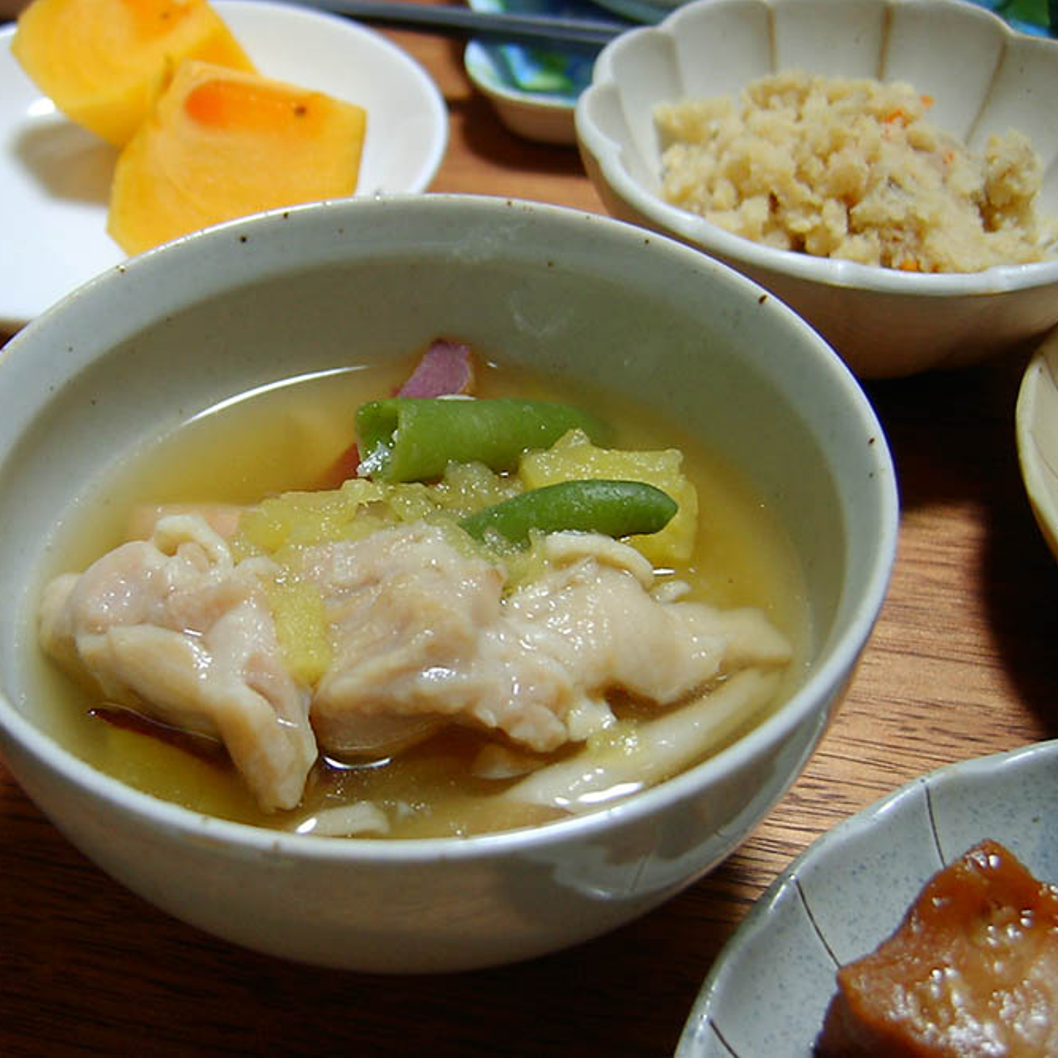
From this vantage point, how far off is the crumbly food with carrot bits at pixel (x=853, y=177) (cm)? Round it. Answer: 29cm
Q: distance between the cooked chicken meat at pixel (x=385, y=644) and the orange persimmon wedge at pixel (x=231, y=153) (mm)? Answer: 142mm
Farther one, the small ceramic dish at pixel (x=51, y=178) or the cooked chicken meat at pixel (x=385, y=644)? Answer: The small ceramic dish
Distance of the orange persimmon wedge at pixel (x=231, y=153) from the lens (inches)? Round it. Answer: 13in
